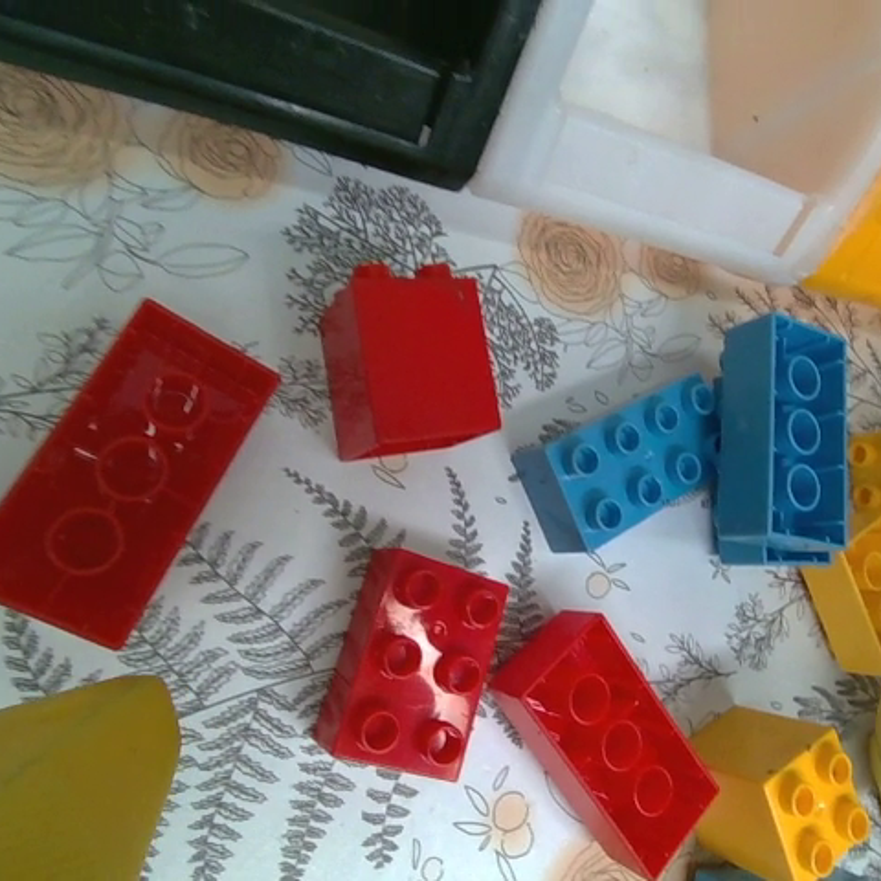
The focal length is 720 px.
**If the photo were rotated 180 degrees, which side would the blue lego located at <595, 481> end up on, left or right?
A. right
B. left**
B

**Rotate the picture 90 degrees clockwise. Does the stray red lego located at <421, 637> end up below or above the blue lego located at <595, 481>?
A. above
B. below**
A

